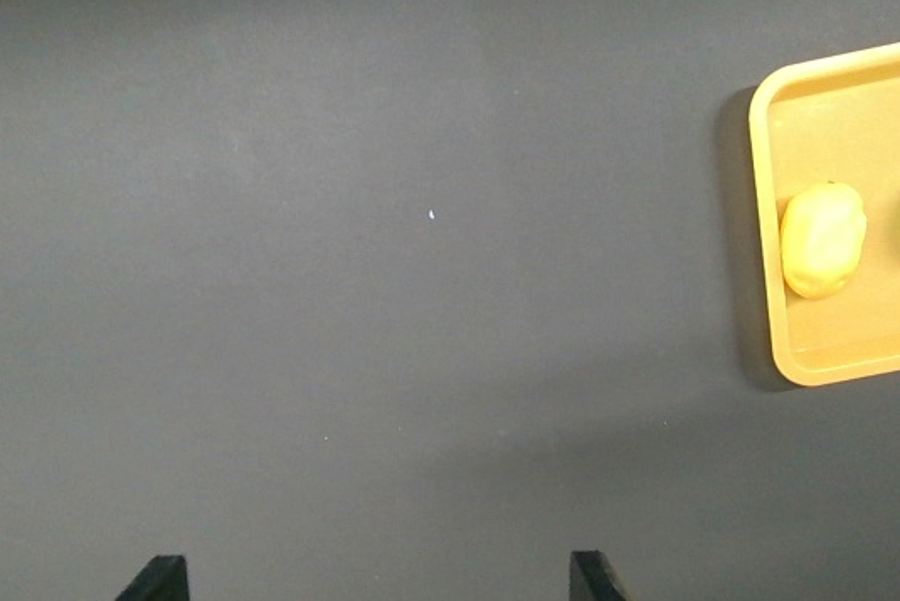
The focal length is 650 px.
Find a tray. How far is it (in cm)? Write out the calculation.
Location: (863, 118)
Endpoints: (849, 52), (881, 372)
Size in pixels = sqrt((881 - 849)^2 + (372 - 52)^2) = 322 px
True size ≈ 26.4 cm
Distance from the camera = focal length * true size / size in pixels = 650 * 26.4 / 322 = 53.3 cm
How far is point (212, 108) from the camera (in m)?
0.538
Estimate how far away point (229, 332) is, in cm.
56.9
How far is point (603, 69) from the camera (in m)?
0.532
